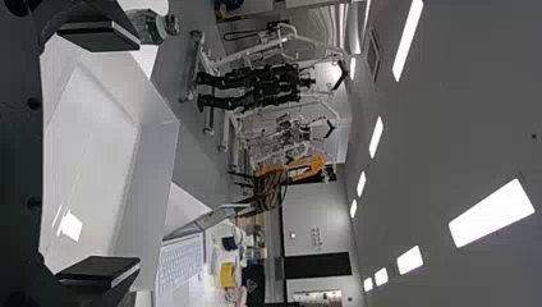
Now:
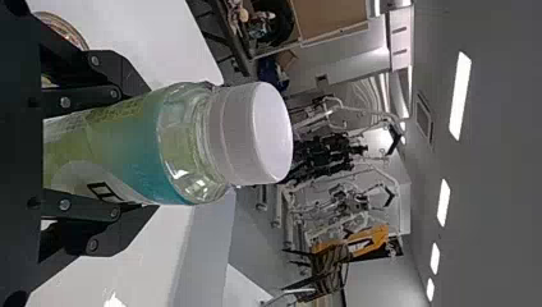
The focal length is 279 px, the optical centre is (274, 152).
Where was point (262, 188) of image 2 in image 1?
[210, 113]
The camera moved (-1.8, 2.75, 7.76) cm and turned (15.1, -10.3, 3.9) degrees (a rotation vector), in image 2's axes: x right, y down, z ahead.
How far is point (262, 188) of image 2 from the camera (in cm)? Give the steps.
Same point in image 1: (210, 113)
Lens distortion: small
Without the rotation = (210, 113) rotated by (-15.1, 10.3, -3.9) degrees = (262, 190)
Disparity in y = 190 - 188 = 2 px, too small to triangulate
Estimated depth ≈ 332.9 cm
